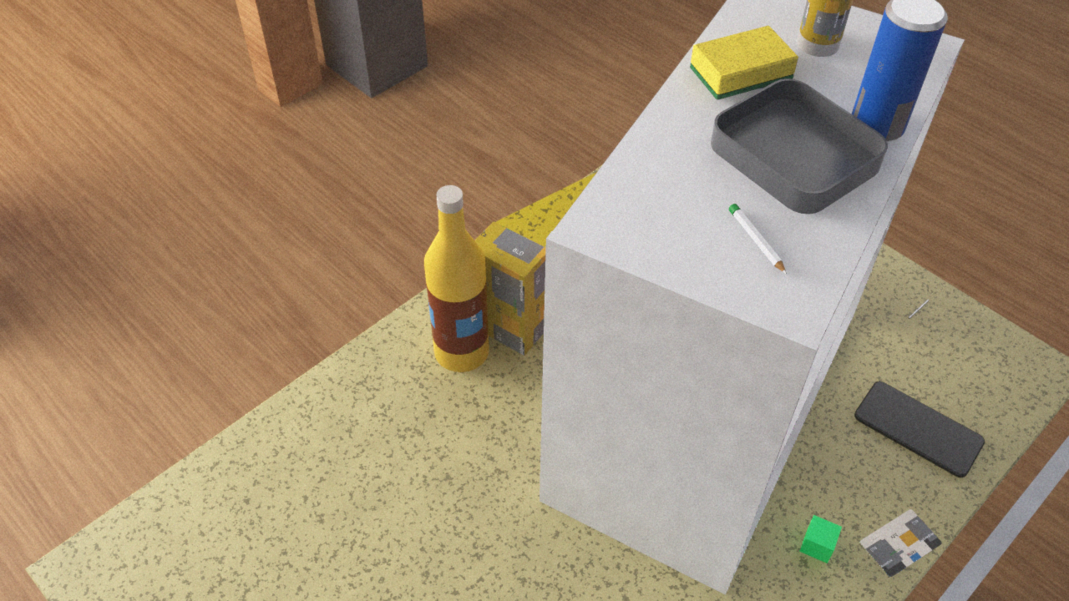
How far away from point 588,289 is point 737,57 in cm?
29.6

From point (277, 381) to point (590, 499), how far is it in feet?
3.80

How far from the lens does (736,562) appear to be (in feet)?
3.67

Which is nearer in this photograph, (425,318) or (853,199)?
(853,199)

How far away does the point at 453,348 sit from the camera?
1343 mm

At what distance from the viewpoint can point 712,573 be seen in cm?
116.3

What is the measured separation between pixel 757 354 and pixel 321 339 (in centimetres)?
153.6

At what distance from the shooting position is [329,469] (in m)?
1.29

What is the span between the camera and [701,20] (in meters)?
3.01

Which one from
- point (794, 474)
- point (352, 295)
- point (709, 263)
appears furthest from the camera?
point (352, 295)

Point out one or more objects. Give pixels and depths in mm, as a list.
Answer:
- tray (797, 145): 969 mm
- can (899, 64): 905 mm

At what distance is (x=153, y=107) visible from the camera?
107.85 inches

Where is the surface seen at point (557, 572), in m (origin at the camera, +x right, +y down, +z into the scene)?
(0.027, 0.321, 1.201)

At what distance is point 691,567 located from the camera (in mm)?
1180

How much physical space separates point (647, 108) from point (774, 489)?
538 millimetres

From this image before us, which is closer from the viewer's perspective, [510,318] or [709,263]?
[709,263]

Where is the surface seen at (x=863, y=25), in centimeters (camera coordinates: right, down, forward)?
(35.6, -29.7, 109.7)

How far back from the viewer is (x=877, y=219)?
2.992 feet
